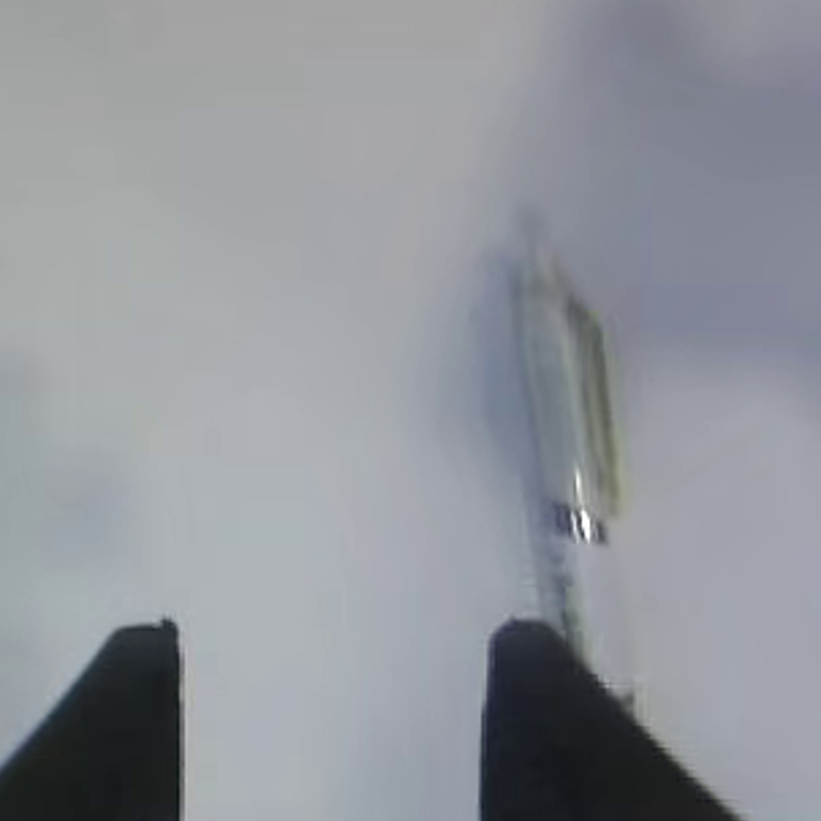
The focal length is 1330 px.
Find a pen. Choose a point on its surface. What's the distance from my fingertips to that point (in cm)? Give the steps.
Where the fingertips would meet: pixel (330, 720), depth: about 12.0 cm
Pen: pixel (561, 330), depth: about 25.8 cm
Ahead = object depth - fingertip depth = 25.8 - 12.0 = 13.8 cm
Right of the fingertips: about 4.7 cm
Down from the fingertips: about -3.9 cm
Straight-line distance = sqrt(ahead^2 + right^2 + down^2) = sqrt(13.8^2 + 4.7^2 + (-3.9)^2) = 15.1 cm
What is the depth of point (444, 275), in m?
0.27
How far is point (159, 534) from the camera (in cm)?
27.1
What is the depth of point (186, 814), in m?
0.27
